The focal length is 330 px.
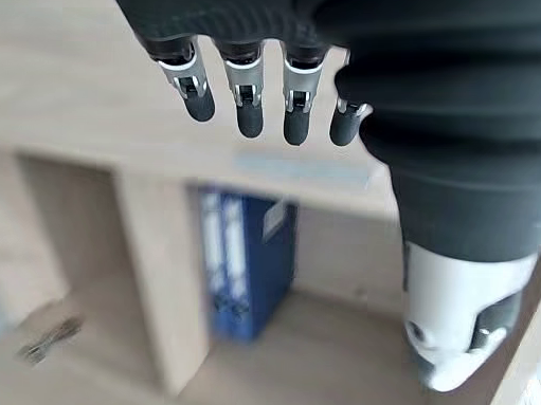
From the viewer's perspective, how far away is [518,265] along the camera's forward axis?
0.06 meters

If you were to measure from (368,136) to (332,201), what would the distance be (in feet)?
0.54

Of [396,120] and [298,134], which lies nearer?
[396,120]

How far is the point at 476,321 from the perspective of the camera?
0.235ft

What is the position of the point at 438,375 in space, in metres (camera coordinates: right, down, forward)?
(0.044, 0.046, 0.086)

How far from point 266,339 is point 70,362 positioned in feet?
1.13

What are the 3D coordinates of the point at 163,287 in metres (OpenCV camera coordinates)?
(-0.145, 0.115, 0.448)

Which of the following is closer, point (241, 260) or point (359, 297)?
point (241, 260)

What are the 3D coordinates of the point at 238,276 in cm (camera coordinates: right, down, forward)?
(-4.9, 11.6, 51.1)

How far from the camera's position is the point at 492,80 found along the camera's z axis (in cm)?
4.6

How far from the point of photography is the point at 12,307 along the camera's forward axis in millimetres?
641

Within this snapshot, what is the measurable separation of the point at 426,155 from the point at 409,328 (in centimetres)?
5.1

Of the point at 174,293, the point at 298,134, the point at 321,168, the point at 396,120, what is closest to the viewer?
the point at 396,120

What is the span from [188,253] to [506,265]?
45.3 centimetres

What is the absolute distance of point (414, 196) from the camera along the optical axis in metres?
0.06

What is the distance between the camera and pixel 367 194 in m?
0.22

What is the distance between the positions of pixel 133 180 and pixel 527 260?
1.215ft

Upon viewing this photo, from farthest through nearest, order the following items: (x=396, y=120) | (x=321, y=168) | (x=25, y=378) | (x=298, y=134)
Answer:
(x=25, y=378) > (x=321, y=168) > (x=298, y=134) > (x=396, y=120)

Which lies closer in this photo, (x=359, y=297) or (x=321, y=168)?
(x=321, y=168)

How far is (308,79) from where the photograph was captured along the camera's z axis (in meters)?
0.14

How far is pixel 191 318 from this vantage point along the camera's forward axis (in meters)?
0.52

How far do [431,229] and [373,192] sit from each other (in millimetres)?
158

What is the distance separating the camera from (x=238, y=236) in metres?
0.47
